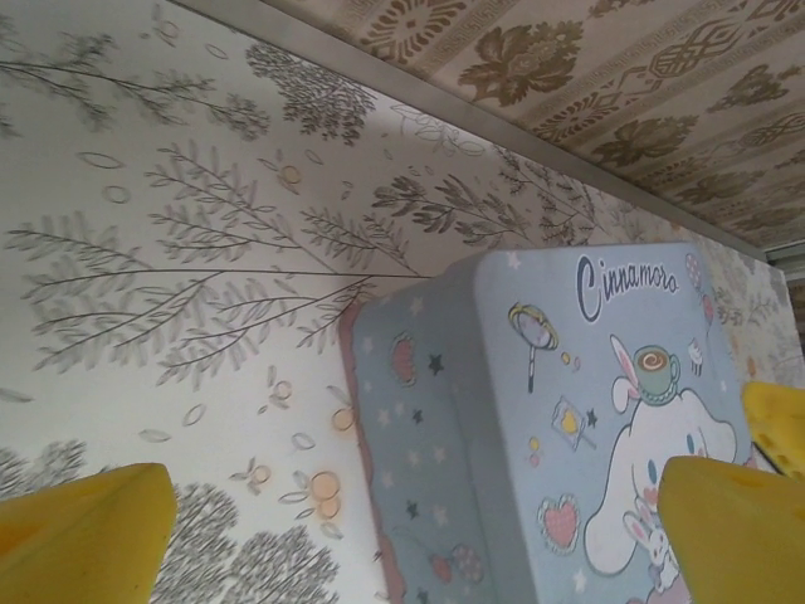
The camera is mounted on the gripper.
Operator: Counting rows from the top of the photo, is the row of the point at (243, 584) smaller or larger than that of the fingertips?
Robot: larger
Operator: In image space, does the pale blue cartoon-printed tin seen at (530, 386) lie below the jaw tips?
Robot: no
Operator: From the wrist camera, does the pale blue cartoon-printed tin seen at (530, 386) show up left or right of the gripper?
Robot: right
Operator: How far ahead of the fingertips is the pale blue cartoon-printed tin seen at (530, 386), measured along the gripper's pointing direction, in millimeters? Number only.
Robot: 45
